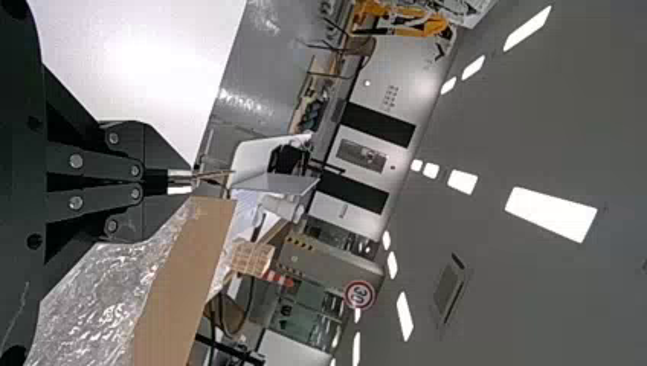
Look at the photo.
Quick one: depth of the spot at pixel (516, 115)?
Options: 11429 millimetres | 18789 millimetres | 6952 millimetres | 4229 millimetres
4229 millimetres
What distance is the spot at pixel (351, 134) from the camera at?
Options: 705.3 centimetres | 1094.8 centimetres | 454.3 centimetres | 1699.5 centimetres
1094.8 centimetres
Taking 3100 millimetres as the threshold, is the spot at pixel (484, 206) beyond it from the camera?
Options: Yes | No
Yes
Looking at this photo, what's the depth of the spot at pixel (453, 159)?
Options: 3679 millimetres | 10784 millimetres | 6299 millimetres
6299 millimetres
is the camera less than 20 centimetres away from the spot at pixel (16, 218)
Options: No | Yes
Yes
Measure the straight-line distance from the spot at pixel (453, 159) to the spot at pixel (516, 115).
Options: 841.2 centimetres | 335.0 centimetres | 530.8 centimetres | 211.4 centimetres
211.4 centimetres
